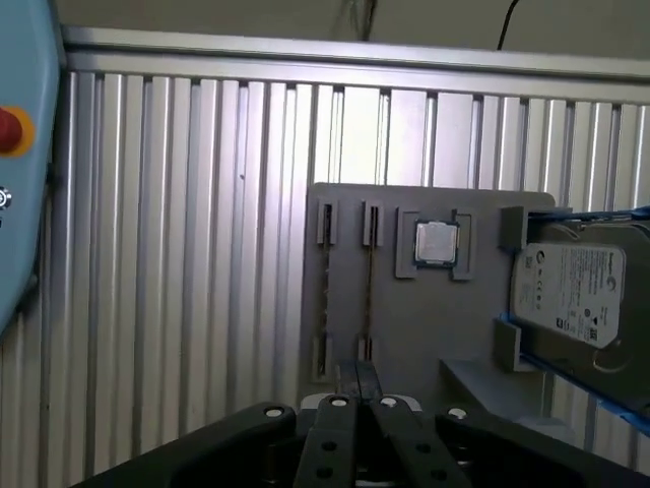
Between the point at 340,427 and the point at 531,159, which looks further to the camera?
the point at 531,159

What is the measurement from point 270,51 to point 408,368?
28.4 centimetres

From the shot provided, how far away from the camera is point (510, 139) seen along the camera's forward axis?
0.332 metres

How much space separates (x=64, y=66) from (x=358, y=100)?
0.748ft

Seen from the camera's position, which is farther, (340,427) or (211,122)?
(211,122)

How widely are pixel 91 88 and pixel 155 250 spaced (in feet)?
0.465

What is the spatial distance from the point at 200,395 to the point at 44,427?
5.46 inches

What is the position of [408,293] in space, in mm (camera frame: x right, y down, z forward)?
(68, 37, 330)

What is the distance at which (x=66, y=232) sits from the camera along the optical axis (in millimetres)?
331

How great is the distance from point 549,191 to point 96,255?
1.261 ft

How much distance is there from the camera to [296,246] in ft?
1.095

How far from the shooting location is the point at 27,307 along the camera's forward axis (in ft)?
1.094

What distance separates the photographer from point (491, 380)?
0.947 ft

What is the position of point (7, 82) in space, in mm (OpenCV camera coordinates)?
(-228, -118, 285)

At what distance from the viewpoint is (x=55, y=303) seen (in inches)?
13.13

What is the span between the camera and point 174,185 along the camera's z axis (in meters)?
0.330

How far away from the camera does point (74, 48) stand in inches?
12.90

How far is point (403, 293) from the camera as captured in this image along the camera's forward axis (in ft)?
1.084

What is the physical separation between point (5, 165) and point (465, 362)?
0.383 metres

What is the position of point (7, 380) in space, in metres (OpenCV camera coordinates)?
(-0.269, 0.112, 0.336)
